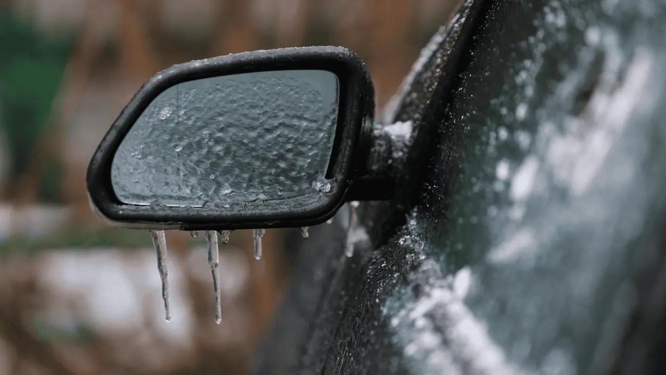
1. I'm curious how long the icicle at 214,270 is. Use a full sentence.
Taking its longest dimension, the icicle at 214,270 measures about 7.8 centimetres.
2. From the camera's point of view, which is nearer: the black mirror housing or the icicle at 214,270? Use a full sentence.
Between the black mirror housing and the icicle at 214,270, the one that comes first in depth is the black mirror housing.
3. The mirror glass: how long? Use a full sentence.
Based on the photo, the length of the mirror glass is estimated at 17.5 centimetres.
4. Please determine how far apart the black mirror housing at 254,211 and the icicle at 214,270 are. Use a full sentence.
The segment joining the black mirror housing at 254,211 and the icicle at 214,270 has a length of 14.2 centimetres.
